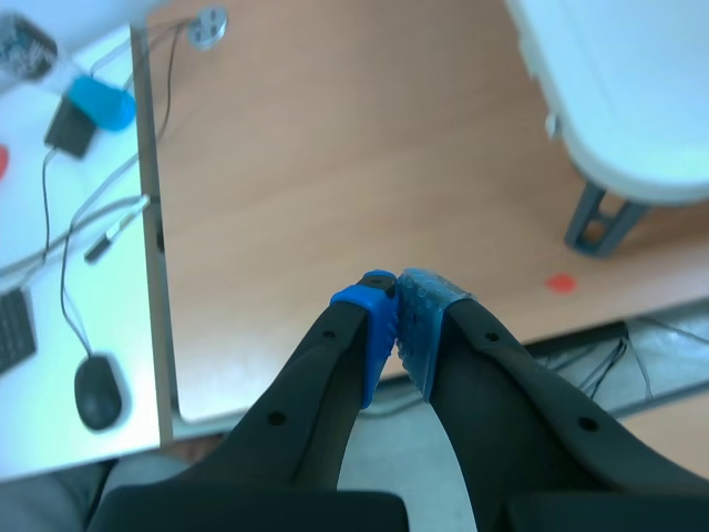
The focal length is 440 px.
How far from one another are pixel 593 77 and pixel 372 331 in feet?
0.786

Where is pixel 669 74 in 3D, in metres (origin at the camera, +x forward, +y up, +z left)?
(0.242, 0.112, -0.175)

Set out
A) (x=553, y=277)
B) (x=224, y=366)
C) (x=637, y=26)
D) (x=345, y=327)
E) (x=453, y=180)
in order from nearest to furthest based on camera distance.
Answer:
1. (x=345, y=327)
2. (x=637, y=26)
3. (x=553, y=277)
4. (x=453, y=180)
5. (x=224, y=366)

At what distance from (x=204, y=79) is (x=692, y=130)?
0.646 metres

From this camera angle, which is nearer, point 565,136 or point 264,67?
point 565,136

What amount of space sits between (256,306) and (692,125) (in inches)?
18.27

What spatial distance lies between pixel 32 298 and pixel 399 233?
58.9 cm

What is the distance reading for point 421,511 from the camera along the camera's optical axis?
44.48 inches

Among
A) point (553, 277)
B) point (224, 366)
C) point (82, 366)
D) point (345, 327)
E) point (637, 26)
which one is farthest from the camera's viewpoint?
point (82, 366)

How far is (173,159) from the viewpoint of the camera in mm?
656

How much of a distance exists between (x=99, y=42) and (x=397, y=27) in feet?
1.787

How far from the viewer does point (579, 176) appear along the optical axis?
1.536 feet

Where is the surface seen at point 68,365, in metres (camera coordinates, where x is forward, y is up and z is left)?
(0.625, -0.131, 0.421)

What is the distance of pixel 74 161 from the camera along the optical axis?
2.335 ft

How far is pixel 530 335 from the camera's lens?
17.95 inches

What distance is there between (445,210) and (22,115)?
79.5 cm

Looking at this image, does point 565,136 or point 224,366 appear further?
point 224,366

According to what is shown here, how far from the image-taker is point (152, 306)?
60.1cm

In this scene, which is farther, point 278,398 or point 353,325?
point 353,325

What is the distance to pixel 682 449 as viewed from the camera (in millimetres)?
381

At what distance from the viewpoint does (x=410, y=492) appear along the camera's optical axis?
1150 millimetres

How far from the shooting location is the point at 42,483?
2.246 ft

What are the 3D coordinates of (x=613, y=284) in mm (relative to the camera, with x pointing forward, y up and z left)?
(437, -10, -258)
